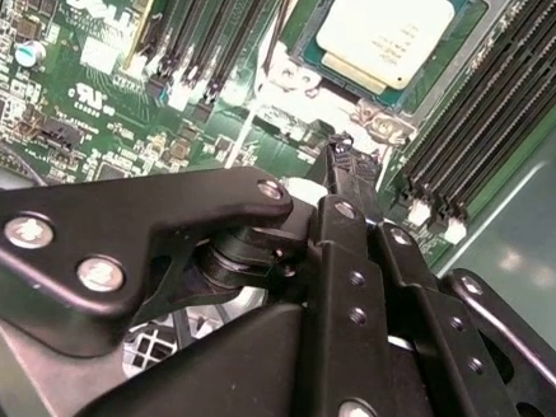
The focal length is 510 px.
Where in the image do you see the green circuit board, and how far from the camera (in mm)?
(90, 40), 207 mm

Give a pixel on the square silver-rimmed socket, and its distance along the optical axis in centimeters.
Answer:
[381, 127], 21.4 centimeters

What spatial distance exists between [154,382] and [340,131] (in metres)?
0.160

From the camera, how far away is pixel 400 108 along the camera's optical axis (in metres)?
0.211

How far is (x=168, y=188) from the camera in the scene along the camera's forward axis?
100 mm

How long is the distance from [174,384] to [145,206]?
0.036m

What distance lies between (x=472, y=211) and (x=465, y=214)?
0.034 ft

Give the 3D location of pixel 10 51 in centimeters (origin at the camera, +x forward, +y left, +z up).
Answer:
(21.2, 11.1, 6.5)

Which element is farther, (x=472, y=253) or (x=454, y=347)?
(x=472, y=253)

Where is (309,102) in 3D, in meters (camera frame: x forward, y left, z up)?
(0.206, -0.013, 0.044)

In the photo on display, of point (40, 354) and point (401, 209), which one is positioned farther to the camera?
point (401, 209)

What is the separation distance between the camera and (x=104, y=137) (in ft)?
0.757

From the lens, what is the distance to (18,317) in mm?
70

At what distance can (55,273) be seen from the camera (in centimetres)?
6.9

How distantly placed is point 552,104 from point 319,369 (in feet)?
0.609

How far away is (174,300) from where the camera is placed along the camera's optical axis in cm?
10.8

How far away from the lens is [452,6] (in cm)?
18.5

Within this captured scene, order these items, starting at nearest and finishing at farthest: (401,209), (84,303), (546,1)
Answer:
(84,303), (546,1), (401,209)

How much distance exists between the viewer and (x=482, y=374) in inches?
3.30
